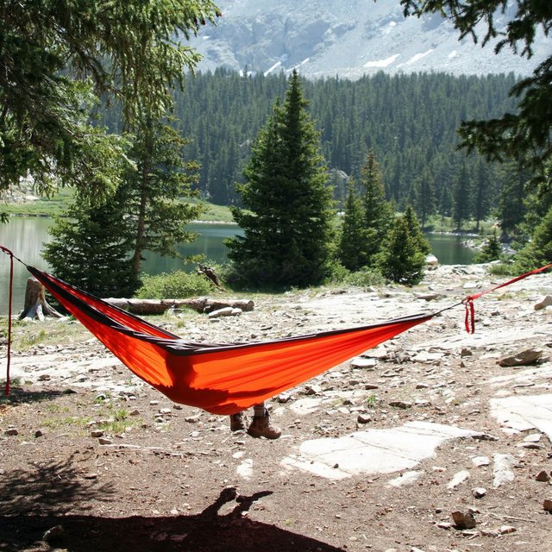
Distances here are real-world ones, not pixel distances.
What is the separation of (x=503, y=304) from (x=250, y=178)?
571 inches

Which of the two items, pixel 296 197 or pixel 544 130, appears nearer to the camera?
pixel 544 130

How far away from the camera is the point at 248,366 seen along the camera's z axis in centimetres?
412

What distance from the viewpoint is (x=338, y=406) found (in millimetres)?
6207

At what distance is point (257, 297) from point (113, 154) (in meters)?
9.51

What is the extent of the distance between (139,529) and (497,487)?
7.67 ft

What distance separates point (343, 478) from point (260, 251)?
19094mm

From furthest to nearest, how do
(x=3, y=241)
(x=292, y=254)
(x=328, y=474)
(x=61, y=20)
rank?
(x=3, y=241) > (x=292, y=254) > (x=61, y=20) > (x=328, y=474)

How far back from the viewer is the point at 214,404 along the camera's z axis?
14.1 feet

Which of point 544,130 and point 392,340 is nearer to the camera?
point 544,130

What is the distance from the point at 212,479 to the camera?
4.63 meters

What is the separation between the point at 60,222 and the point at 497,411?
1807cm

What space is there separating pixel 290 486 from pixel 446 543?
47.9 inches

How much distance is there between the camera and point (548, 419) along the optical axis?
5078mm

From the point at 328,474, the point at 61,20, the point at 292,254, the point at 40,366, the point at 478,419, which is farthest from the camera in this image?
the point at 292,254

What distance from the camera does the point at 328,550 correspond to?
355 centimetres

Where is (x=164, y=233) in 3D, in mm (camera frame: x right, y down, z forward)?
(-4075, -1557, 22703)

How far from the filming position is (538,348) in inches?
271

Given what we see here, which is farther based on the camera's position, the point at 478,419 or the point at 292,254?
the point at 292,254

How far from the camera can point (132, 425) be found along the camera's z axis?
233 inches

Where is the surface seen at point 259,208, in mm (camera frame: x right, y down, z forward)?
(-635, -2555, 23484)

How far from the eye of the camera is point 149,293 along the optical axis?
18.1 meters

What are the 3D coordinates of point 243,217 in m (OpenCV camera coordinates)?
(-1.24, -2.23, 23.81)
